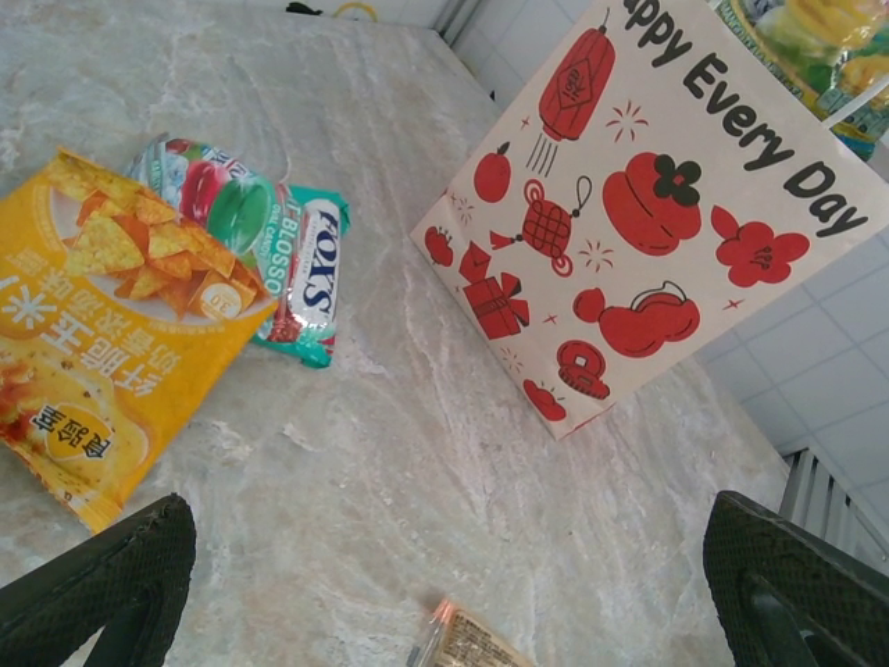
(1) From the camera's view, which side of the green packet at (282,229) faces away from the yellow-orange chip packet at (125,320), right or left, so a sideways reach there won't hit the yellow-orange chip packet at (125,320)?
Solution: right
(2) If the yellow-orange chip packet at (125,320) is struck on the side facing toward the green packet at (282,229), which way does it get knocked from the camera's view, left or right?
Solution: left
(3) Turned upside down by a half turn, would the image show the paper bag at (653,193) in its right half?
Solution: no
